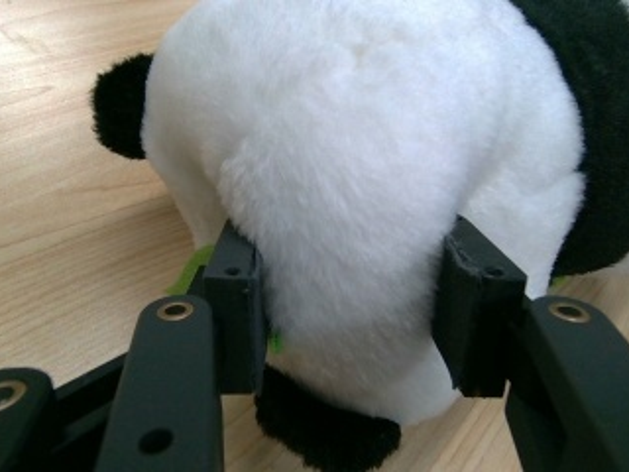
**Depth estimate for the panda at (356, 126), please. (Unit: centimeters)**
9.1

**Depth estimate for point (457, 85), please. (Unit: centimeters)**
9.5

**Depth estimate for point (468, 81), please. (Unit: centimeters)**
9.6

**Depth estimate for point (113, 211), please. (Unit: centimeters)**
16.3

